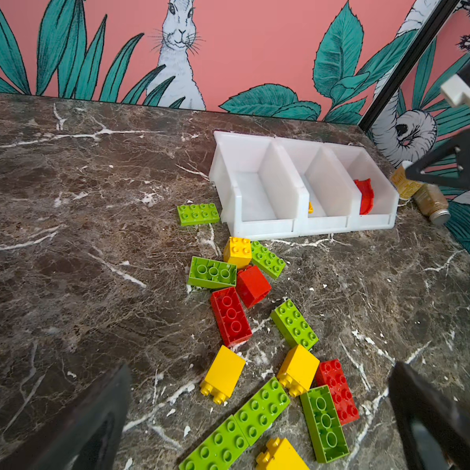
1. If a robot misplaced the yellow lego at (226, 369) onto the green brick at (326, 431)'s location, which direction in the image fixes it, left or right?
A. left
B. right
A.
2. Facing the camera, which way do I nudge the green brick at (326, 431) so it gets nearer the yellow brick at (237, 254), my right or left?
A. left
B. right
B.
3. In pixel coordinates where y counts downward from the top row, which of the yellow lego at (226, 369) or the yellow brick at (237, 254) has the larger y value?
A. the yellow brick
B. the yellow lego
B.
